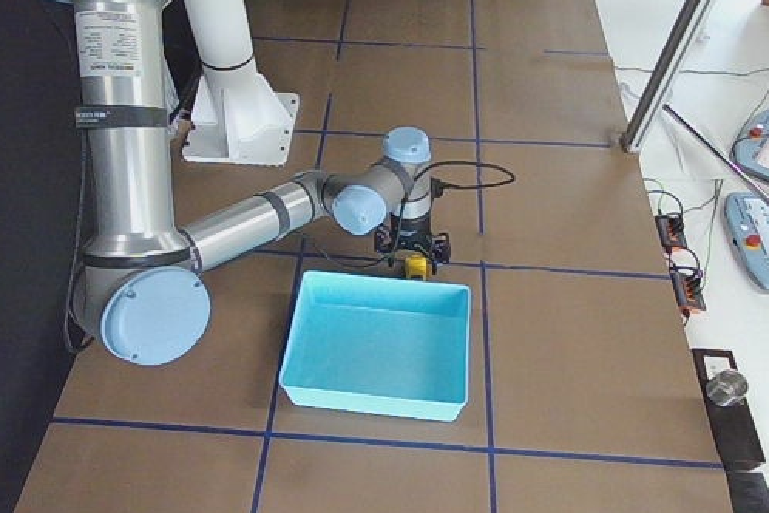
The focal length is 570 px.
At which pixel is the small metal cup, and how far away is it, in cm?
(728, 387), 109.1 cm
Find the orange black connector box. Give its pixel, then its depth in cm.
(670, 227), 138.2 cm
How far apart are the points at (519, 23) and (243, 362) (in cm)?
135.9
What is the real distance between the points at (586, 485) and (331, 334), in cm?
53.3
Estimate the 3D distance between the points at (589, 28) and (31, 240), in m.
1.638
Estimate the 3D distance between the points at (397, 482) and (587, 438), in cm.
35.0
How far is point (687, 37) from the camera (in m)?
1.173
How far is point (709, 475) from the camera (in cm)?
98.0
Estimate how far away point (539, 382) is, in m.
1.083
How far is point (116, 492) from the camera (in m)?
0.965
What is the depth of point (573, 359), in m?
1.115
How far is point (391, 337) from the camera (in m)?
1.127
